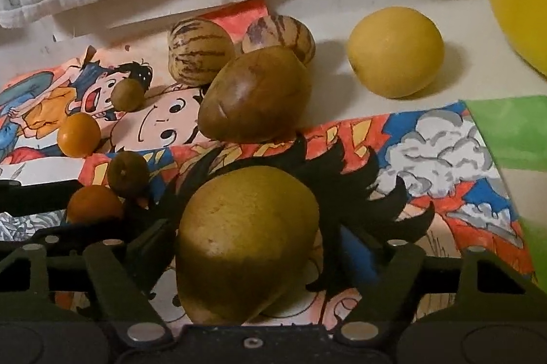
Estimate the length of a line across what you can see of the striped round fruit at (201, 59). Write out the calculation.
Real size ≈ 5.0 cm
Opposite edges: (200, 19), (202, 85)
Size in the image = √((202 − 200)² + (85 − 19)²) = 66 px
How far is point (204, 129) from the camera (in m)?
0.22
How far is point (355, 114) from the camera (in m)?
0.22
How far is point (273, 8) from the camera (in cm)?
32.3
